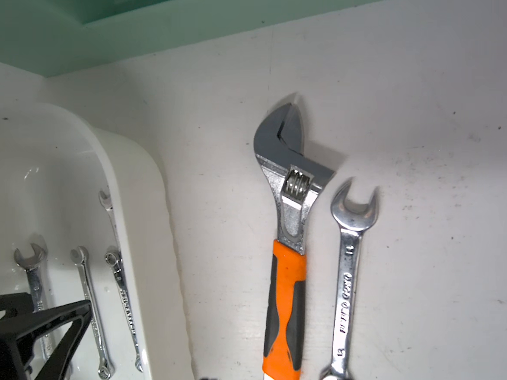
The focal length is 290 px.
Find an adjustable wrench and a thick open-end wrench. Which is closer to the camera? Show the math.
Adjustable wrench: at (298, 178), depth ≈ 18.3 cm
Thick open-end wrench: at (113, 258), depth ≈ 23.3 cm
Comparison: 18.3 < 23.3
Closer to the camera: adjustable wrench
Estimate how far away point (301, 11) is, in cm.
17.2
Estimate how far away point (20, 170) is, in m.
0.24
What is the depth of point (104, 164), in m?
0.15
